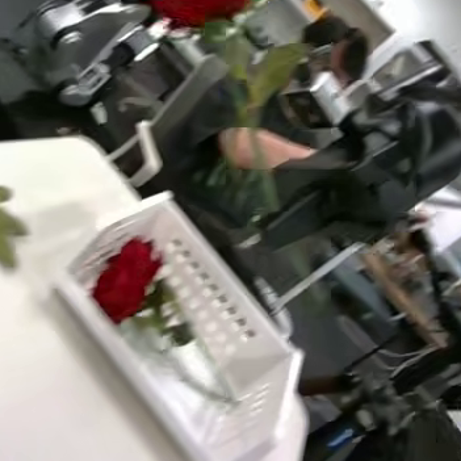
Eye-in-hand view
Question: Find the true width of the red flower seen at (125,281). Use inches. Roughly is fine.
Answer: 3

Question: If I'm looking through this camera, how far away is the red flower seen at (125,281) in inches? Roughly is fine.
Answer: 27

